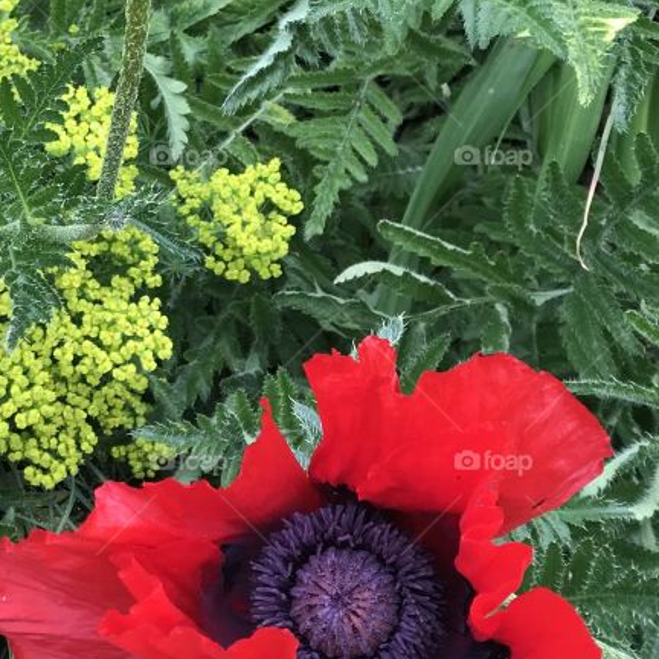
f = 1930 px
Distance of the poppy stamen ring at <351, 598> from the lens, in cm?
45.3 cm
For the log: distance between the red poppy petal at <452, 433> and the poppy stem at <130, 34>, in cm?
11.2 cm
